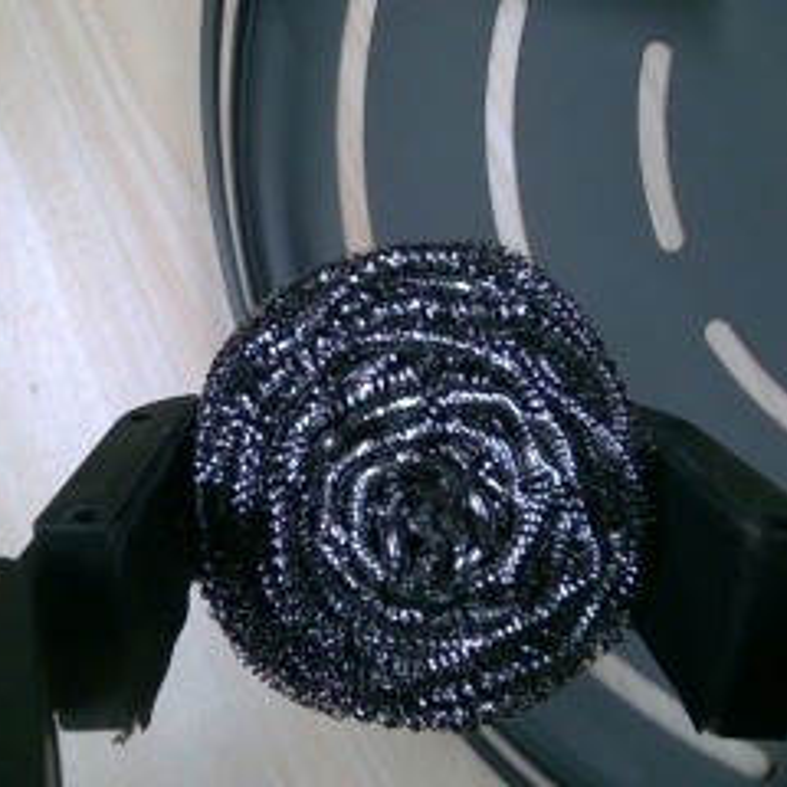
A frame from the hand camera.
Query: Hey, how wide's the coiled steel-wool scourer @ (421, 460)?
Result: 4.5 cm
Query: Find the depth of the coiled steel-wool scourer @ (421, 460).
Result: 6.8 cm
